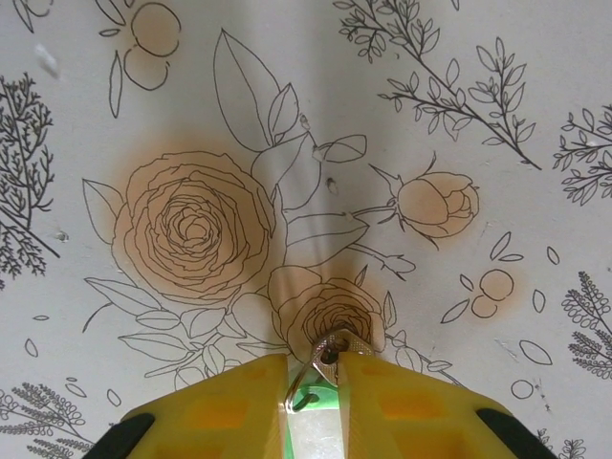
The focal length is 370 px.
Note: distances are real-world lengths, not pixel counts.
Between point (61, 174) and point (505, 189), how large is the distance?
10.3cm

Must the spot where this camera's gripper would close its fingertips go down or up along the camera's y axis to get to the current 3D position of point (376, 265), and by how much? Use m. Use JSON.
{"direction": "up", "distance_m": 0.027}

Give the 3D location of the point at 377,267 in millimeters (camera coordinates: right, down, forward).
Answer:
(17, 9, 91)

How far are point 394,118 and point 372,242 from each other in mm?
29

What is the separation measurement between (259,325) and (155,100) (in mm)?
58

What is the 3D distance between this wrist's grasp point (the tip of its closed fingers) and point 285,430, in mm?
16

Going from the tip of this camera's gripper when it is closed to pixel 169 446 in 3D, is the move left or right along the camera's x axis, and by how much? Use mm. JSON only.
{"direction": "left", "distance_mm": 23}

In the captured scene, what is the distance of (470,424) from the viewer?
0.194ft

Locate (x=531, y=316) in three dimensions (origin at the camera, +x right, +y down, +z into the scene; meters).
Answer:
(0.057, 0.022, 0.094)

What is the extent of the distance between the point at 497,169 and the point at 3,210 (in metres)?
0.116

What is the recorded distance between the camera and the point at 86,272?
0.300 feet

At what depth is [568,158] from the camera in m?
0.084

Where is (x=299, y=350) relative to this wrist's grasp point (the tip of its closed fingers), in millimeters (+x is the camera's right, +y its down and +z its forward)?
(-4, -4, 3)

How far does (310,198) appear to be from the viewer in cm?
8.7

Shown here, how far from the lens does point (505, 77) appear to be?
0.080 meters

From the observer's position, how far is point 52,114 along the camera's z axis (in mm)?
82

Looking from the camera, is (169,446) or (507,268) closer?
(169,446)

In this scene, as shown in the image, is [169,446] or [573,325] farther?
[573,325]

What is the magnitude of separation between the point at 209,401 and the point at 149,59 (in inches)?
2.80

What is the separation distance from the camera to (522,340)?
9.6cm

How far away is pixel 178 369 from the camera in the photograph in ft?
0.322

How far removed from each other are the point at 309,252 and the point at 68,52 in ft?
0.225

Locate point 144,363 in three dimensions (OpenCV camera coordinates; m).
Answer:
(-0.043, 0.036, 0.098)

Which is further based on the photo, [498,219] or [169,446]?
[498,219]

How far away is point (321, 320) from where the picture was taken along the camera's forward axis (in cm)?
9.5
